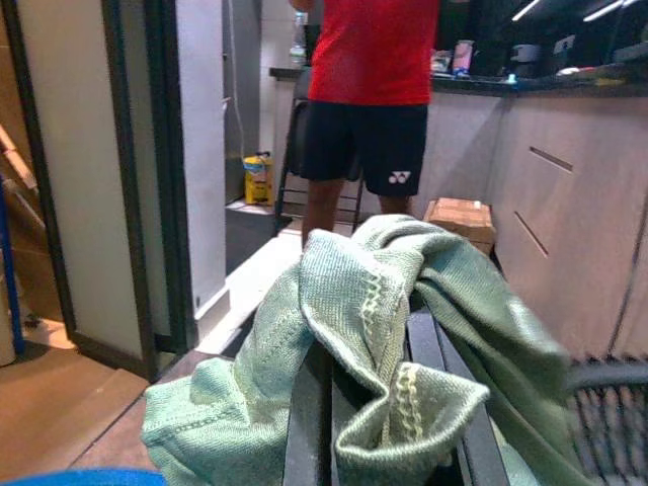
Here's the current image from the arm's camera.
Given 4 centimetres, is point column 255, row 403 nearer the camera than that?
No
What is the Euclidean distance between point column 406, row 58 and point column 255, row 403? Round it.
112 centimetres
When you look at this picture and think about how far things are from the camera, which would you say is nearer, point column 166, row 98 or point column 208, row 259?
Point column 166, row 98
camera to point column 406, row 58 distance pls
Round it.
106 centimetres
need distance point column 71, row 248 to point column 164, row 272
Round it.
23 centimetres
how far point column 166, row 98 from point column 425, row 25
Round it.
67 centimetres
